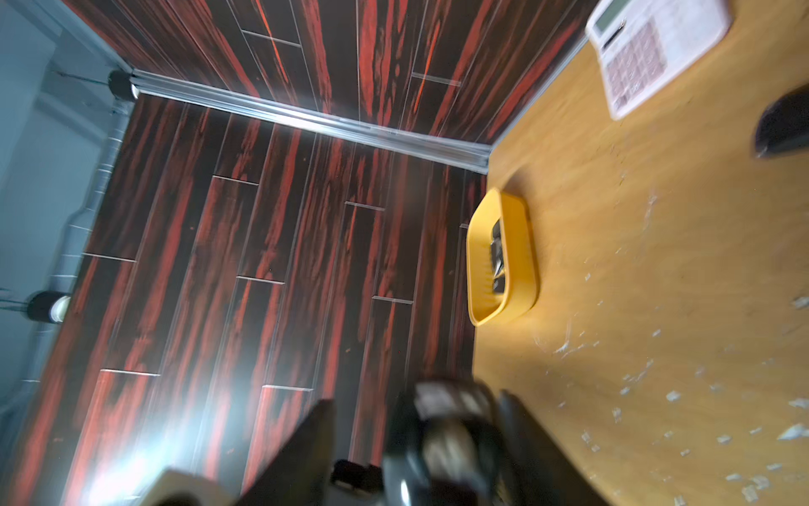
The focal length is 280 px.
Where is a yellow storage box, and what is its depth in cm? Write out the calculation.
Position in the image: (515, 238)
Edge pixels: (498, 190), (504, 321)
Size in the image = sqrt((504 - 498)^2 + (321 - 190)^2) = 131 px
Actual size ≈ 22.6 cm
Depth = focal length * actual size / size in the image = 280 * 22.6 / 131 = 48.3 cm
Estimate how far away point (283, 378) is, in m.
0.68
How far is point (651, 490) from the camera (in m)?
0.26
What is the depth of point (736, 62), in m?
0.25
